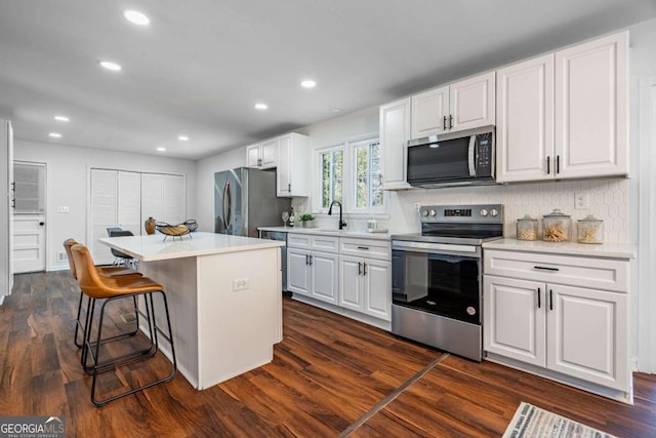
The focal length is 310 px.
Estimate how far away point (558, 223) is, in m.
2.408
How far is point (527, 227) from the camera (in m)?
2.525
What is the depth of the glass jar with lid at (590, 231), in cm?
224.4
